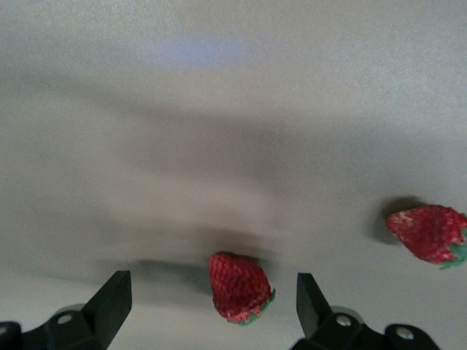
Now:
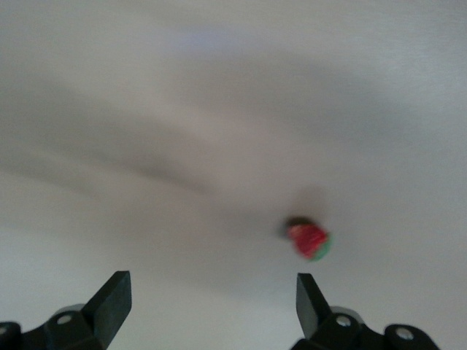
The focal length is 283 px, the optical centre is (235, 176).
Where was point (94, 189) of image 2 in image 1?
[79, 185]
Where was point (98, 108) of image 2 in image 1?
[74, 34]
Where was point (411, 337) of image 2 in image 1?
on the gripper
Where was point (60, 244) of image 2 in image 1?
[33, 289]
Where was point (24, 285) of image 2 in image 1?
out of view
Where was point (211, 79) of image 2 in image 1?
out of view
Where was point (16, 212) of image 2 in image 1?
out of view
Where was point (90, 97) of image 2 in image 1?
[59, 15]
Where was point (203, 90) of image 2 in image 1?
out of view
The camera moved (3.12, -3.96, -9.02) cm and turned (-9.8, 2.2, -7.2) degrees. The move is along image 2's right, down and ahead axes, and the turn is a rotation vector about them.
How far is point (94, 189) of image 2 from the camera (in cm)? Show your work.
Same point in image 1: (79, 185)
Lens distortion: small
Without the rotation = (79, 185) rotated by (9.8, -2.2, 7.2) degrees = (65, 115)
Disparity in y = 115 - 189 = -74 px
Pixels from centre = 115 - 176 = -61 px
Depth = (focal length * move down - pixels from centre * move ahead) / disparity = (283 * (-3.96) - (-61) * (-9.02)) / (-74) = (-1120.68 - 550.22) / (-74) = -1670.9 / (-74) = 22.6 cm
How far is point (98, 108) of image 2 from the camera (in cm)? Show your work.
Same point in image 1: (74, 34)
Lens distortion: small
Without the rotation = (74, 34) rotated by (9.8, -2.2, 7.2) degrees = (64, -61)
Disparity in y = -61 - 108 = -169 px
Pixels from centre = -61 - 176 = -237 px
Depth = (focal length * move down - pixels from centre * move ahead) / disparity = (283 * (-3.96) - (-237) * (-9.02)) / (-169) = (-1120.68 - 2137.74) / (-169) = -3258.42 / (-169) = 19.3 cm
